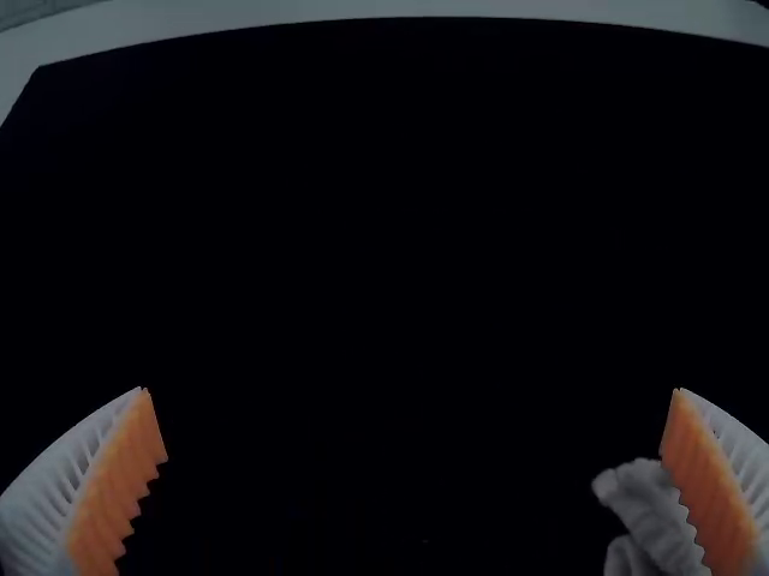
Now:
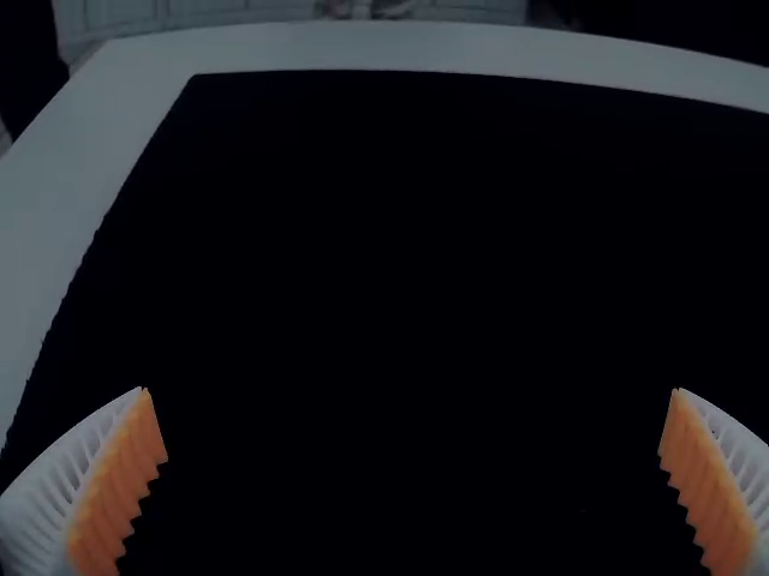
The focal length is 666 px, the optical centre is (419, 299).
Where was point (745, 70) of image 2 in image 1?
out of view
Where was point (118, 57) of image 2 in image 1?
out of view
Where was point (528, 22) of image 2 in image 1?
out of view
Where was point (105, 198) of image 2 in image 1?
out of view
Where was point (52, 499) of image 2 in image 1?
on the gripper
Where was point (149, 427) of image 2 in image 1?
on the gripper
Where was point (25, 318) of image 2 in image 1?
out of view
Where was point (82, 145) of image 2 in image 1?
out of view
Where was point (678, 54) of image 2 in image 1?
out of view
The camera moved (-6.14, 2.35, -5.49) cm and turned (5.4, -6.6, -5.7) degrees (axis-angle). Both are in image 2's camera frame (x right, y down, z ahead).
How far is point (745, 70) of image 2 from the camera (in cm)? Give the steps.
Same point in image 1: out of view, so can't triangulate
Depth ~ 93.3 cm
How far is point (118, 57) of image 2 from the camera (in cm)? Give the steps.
Same point in image 1: out of view, so can't triangulate
Depth ~ 80.7 cm
